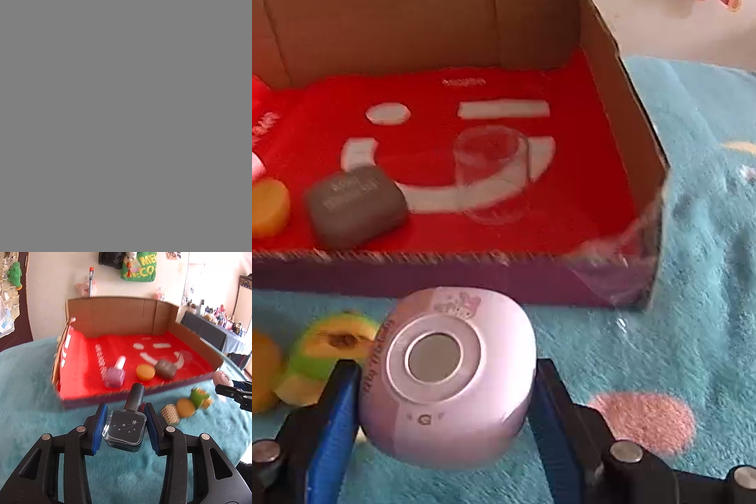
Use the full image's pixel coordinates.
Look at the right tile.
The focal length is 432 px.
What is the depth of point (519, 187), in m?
0.230
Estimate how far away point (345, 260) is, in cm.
15.5
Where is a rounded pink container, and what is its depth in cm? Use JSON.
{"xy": [449, 378], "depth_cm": 10.1}
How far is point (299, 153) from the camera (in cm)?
28.8
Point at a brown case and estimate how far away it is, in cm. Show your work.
Position in the image: (358, 213)
Opposite edges: (311, 226), (398, 186)
Size in the image = sqrt((398 - 311)**2 + (226 - 186)**2) = 96 px
Physical size ~ 4.8 cm
Distance = focal length * physical size / size in the image = 432 * 4.8 / 96 = 21.6 cm
